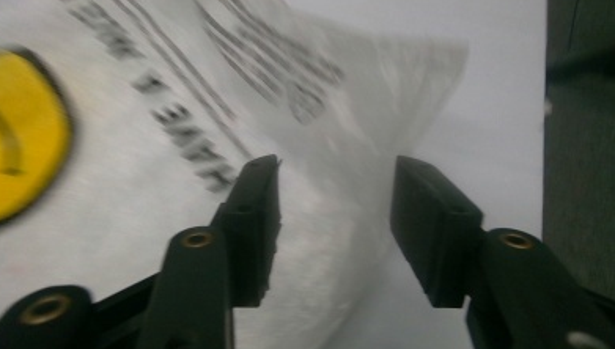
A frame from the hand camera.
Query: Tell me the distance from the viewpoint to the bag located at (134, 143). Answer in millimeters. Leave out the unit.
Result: 165
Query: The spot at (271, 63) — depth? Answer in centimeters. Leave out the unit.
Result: 19
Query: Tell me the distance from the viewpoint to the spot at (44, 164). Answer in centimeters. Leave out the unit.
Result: 16
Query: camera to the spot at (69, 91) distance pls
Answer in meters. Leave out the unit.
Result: 0.18
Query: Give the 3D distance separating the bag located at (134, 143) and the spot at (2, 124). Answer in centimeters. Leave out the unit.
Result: 7
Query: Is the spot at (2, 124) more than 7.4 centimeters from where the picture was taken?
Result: yes
